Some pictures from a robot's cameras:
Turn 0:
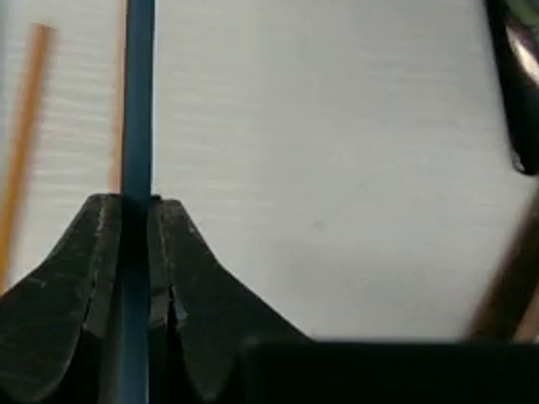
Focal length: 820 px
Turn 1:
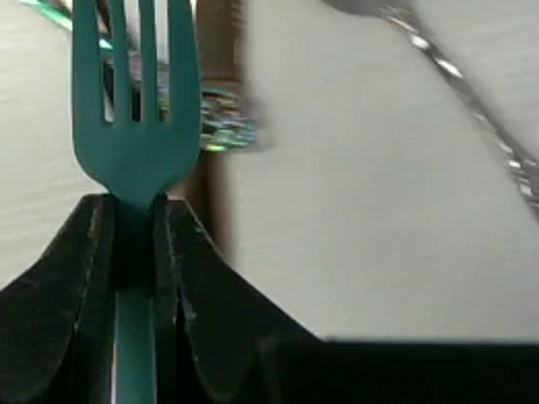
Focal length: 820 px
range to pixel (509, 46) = 10.5 inches
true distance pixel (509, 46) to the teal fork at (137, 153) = 6.5 inches
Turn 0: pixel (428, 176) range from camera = 9.6 inches
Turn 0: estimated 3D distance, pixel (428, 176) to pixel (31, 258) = 4.9 inches
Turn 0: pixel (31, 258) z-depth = 10.1 inches
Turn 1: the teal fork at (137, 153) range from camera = 5.6 inches
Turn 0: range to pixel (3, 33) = 9.6 inches
